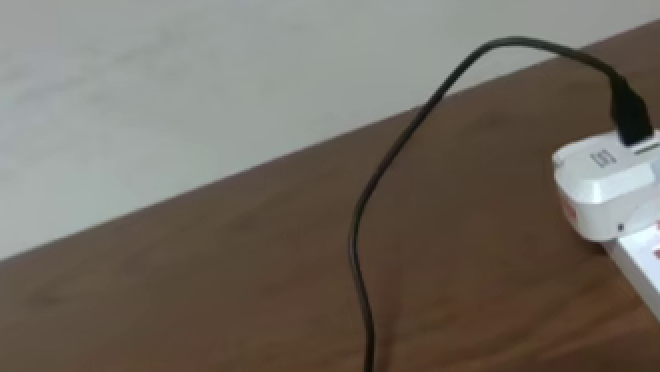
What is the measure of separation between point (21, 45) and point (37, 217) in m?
0.18

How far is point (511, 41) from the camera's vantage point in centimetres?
59.8

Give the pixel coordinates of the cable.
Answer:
(369, 295)

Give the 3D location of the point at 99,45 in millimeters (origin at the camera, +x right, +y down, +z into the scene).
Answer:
(-203, -124, 592)

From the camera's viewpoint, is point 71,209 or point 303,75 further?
point 71,209

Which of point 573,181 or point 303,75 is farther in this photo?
point 303,75

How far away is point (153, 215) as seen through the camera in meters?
0.66

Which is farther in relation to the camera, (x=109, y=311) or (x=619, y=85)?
(x=109, y=311)

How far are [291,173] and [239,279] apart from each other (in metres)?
0.15

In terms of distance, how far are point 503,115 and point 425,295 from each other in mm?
218

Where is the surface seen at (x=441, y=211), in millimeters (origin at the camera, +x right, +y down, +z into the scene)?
(78, 18, 450)

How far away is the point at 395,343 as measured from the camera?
0.36m

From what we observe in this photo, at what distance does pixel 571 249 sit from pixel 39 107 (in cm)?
48.9

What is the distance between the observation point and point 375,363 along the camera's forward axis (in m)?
0.35

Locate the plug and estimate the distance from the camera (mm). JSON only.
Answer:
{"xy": [619, 177], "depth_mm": 324}

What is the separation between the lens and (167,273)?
21.16 inches

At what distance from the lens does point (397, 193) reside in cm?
49.5

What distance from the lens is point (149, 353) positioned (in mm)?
447

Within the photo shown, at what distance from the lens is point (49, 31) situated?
58.4 centimetres
